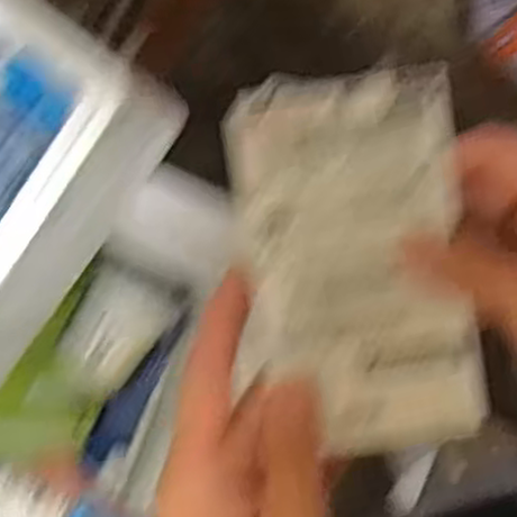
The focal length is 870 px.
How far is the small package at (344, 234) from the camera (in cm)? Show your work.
Edge pixels: (339, 76), (364, 454)
Actual size ≈ 14.0 cm
Apparent size = √((364 − 339)² + (454 − 76)²) = 379 px
Depth = focal length × actual size ÷ apparent size = 870 × 14.0 ÷ 379 = 32.1 cm
